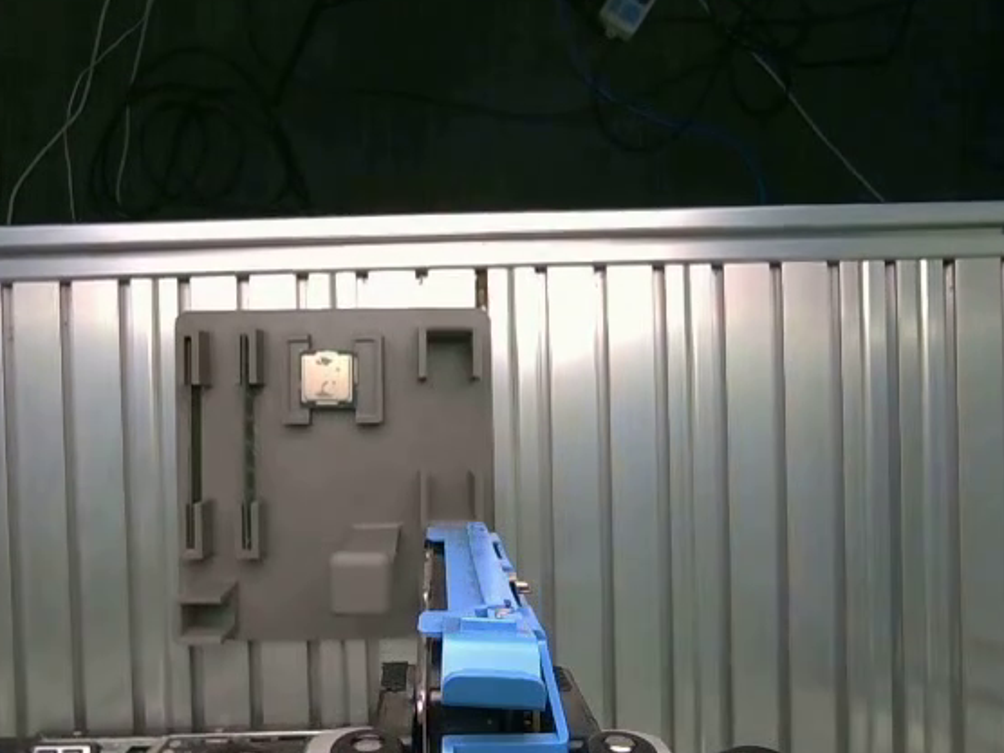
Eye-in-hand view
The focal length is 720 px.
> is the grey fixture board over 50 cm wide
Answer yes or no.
No.
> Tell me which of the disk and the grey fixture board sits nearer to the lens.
The disk.
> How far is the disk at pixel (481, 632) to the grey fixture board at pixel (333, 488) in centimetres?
34.4 cm.
